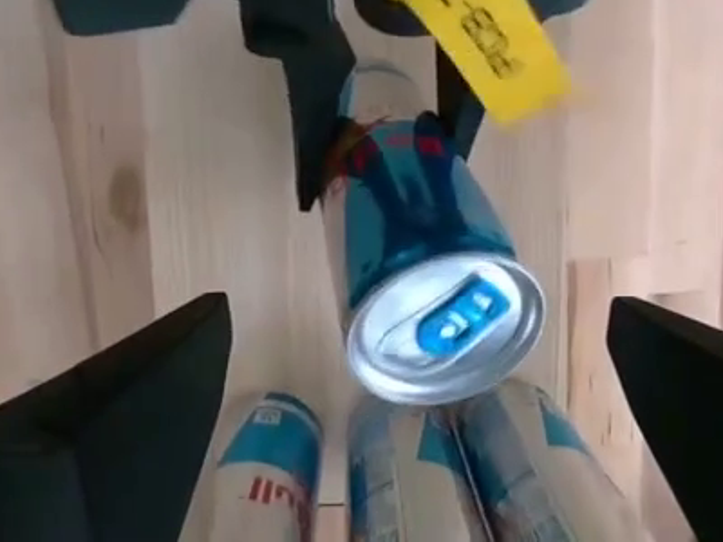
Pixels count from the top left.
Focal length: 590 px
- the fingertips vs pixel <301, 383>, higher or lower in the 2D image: higher
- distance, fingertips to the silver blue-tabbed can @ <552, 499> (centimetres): 13
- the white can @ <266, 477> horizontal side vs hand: left
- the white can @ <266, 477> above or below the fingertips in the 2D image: below
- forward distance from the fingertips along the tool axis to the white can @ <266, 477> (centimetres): 7
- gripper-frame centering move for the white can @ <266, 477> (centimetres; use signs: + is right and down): (-5, 11)
